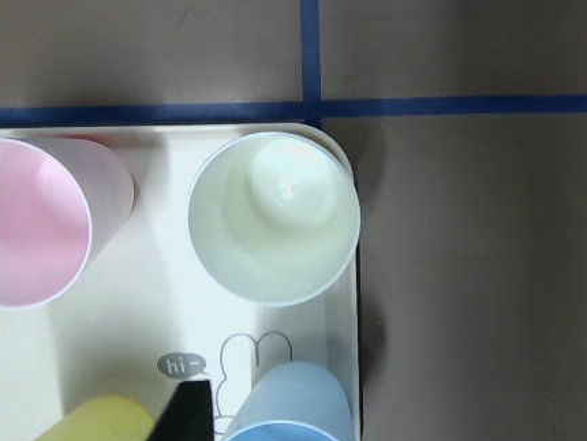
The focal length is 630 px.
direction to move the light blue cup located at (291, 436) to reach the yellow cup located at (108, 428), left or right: left
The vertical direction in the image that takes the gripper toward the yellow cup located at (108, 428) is down.
